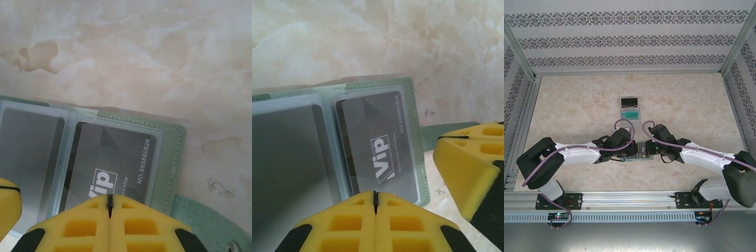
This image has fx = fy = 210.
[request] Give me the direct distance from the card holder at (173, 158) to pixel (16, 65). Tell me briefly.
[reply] About 14.7 cm.
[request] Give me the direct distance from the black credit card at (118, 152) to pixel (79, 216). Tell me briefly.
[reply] About 6.8 cm.
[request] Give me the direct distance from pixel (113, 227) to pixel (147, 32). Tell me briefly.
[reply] About 12.6 cm.
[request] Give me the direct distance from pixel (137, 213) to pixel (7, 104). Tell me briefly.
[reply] About 14.2 cm.
